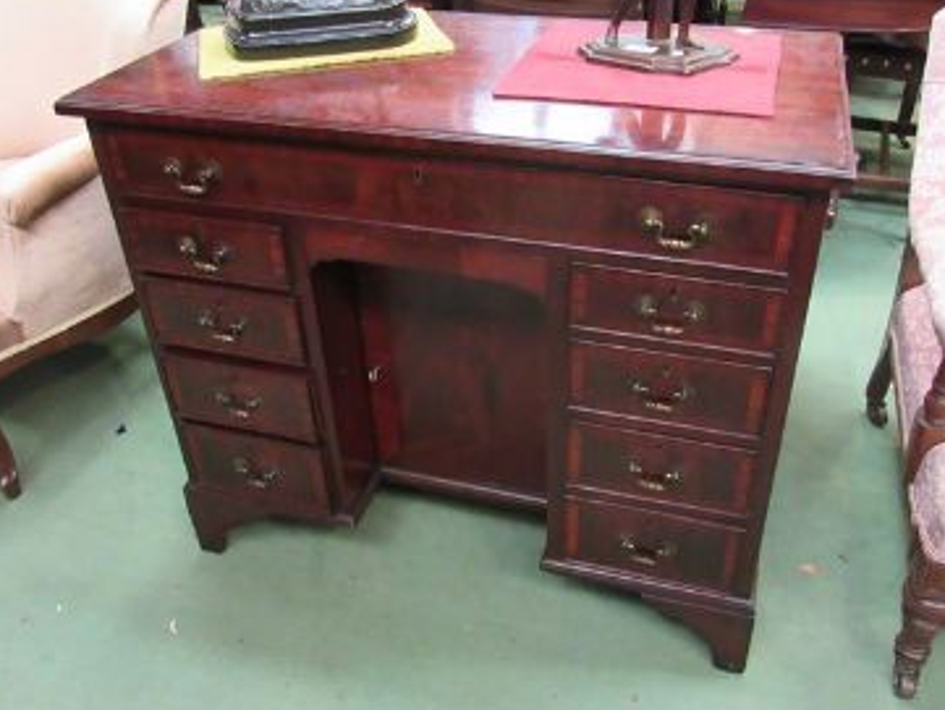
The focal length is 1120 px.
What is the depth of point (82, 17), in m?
2.293
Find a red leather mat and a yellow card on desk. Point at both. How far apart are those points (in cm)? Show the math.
Red leather mat: at (647, 87), depth ≈ 158.0 cm
Yellow card on desk: at (312, 61), depth ≈ 170.6 cm
Offset in the image plane ≈ 49.7 cm
Depth offset = 170.6 − 158.0 = 12.6 cm
Distance = √(offset in the image plane² + depth offset²) = √(49.7² + 12.6²) = 51.3 cm
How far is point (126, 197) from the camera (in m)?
1.715
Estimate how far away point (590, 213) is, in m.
1.513
